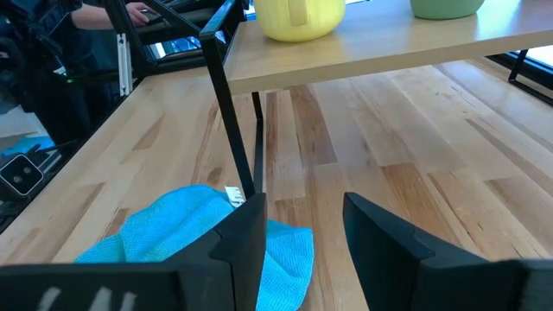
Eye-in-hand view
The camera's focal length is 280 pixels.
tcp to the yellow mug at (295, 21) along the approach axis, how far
Around 14.1 centimetres forward.

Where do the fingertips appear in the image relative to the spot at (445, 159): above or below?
The fingertips appear below the spot at (445, 159) in the image.

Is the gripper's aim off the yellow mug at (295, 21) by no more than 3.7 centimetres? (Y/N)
N

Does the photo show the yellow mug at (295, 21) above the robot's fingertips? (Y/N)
Y.

